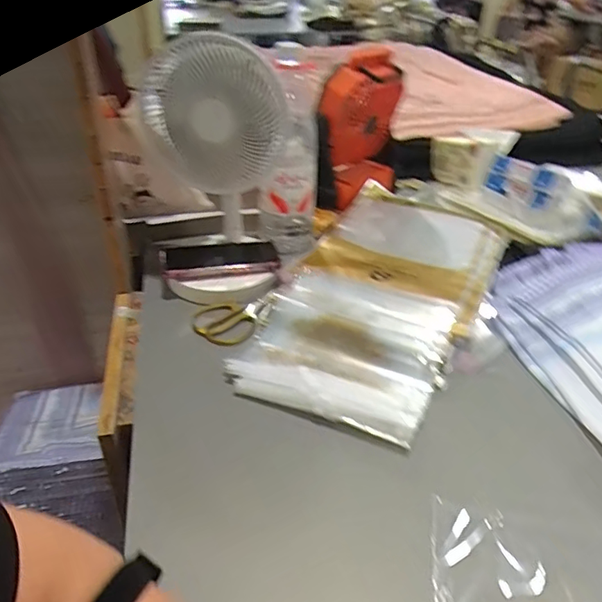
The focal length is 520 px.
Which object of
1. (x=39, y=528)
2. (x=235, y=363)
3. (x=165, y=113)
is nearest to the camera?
(x=39, y=528)

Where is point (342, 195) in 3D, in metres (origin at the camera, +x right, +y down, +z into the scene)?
(0.077, -0.194, 0.954)

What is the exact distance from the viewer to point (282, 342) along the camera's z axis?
650 millimetres

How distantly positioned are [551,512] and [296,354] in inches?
12.33

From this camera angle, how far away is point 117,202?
769 millimetres

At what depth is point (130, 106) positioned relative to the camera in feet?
2.460

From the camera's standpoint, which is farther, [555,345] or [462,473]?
[555,345]

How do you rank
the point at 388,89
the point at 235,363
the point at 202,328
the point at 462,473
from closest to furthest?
the point at 462,473, the point at 235,363, the point at 202,328, the point at 388,89

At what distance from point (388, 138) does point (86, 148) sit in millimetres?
593

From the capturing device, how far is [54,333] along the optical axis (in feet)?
2.697

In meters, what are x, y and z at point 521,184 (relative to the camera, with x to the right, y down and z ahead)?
(0.391, -0.207, 0.920)

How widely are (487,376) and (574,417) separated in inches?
3.82

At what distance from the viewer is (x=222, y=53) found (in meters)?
0.699

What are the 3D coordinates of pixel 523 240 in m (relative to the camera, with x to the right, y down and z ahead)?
(0.365, -0.099, 0.850)

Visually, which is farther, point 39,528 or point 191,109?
point 191,109

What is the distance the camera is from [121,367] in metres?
0.630

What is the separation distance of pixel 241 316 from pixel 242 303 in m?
0.032

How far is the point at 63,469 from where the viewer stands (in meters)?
0.721

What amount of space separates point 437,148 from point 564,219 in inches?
11.50

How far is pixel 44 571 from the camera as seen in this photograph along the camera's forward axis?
262 mm

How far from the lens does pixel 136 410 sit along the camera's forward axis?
23.39 inches

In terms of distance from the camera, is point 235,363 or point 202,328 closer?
point 235,363

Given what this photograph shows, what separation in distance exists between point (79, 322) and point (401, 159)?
686 mm
